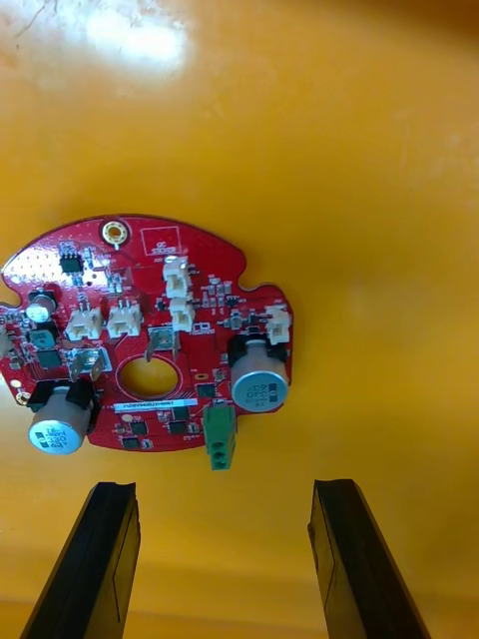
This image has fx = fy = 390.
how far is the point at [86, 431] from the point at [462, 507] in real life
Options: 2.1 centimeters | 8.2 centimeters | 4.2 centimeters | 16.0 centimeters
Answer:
16.0 centimeters
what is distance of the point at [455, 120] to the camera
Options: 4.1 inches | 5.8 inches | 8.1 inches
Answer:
4.1 inches
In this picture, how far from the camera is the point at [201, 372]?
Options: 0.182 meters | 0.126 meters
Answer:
0.126 meters
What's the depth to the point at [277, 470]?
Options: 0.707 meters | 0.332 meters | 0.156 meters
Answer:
0.156 meters
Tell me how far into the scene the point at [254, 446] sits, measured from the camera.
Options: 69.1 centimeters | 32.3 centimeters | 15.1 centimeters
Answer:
15.1 centimeters
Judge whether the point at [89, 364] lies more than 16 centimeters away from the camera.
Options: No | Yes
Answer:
No
